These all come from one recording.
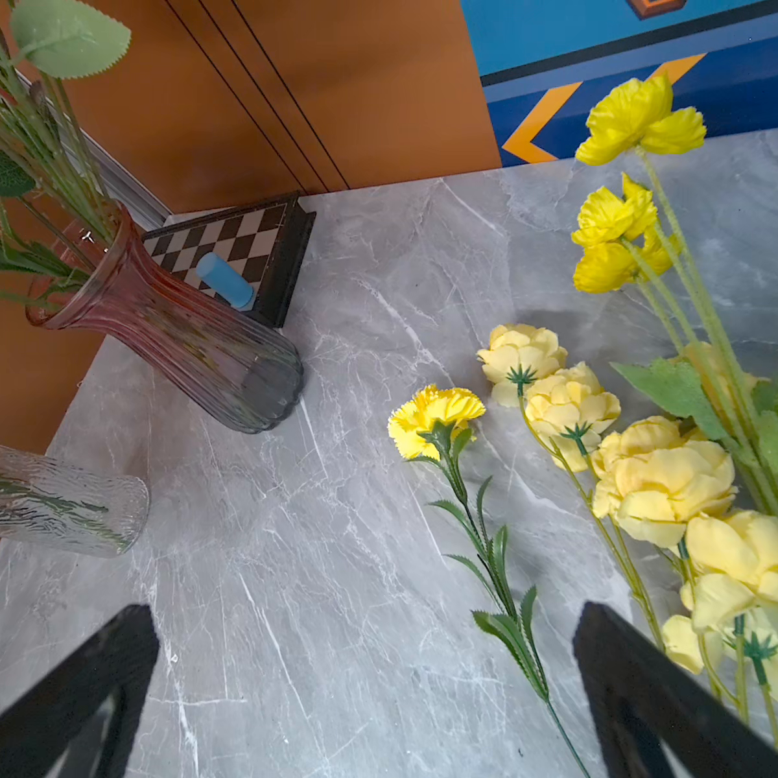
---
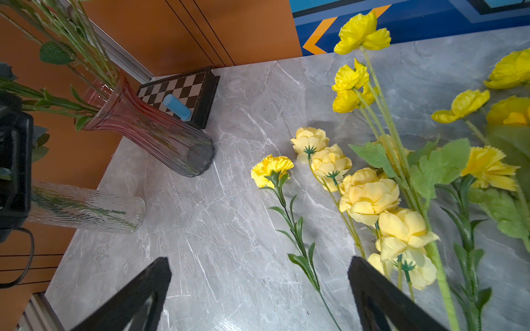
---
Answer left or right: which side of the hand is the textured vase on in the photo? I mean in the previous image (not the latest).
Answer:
Left.
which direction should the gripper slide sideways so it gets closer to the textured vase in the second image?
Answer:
Left.
